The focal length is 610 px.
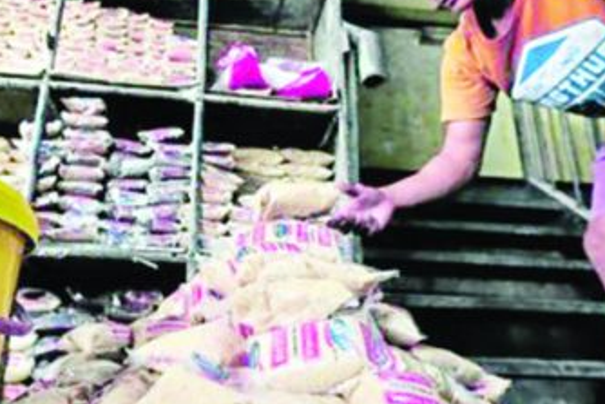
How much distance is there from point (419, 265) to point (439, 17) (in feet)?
10.8

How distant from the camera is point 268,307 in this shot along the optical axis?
1.40m

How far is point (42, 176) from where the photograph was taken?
7.75 ft

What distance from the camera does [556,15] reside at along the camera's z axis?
1.49 metres

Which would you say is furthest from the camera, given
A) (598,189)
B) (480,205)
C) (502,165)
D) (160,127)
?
(502,165)

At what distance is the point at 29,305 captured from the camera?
2271 millimetres

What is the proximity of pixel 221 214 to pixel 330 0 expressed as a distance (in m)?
1.24

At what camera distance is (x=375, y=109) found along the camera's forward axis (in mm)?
5086

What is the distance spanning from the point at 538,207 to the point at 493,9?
6.64 ft

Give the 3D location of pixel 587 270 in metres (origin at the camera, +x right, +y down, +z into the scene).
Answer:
(1.23, 0.30, 2.81)

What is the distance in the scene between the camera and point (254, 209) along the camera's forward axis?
191cm

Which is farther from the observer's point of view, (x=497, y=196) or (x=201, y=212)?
(x=497, y=196)

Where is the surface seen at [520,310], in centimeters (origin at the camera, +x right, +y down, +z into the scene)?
(82, 41, 243)

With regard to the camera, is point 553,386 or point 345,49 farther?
point 345,49

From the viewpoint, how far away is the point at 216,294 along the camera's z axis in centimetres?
155

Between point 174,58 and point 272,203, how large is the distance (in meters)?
1.35

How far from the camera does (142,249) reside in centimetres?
225

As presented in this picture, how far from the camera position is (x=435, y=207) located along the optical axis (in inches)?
128

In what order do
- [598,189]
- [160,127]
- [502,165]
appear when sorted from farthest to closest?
[502,165], [160,127], [598,189]

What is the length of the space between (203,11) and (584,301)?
2.01m

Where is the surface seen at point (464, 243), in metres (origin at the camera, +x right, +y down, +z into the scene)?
(0.78, 0.20, 3.07)

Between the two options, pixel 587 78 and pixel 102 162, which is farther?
pixel 102 162

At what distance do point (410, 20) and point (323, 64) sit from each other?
2707 mm
